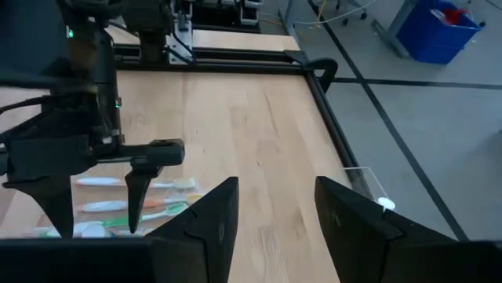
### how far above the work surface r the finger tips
28.7 cm

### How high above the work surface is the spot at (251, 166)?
0.0 cm

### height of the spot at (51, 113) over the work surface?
21.0 cm

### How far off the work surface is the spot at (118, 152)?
16.1 cm

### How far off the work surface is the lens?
38.2 cm

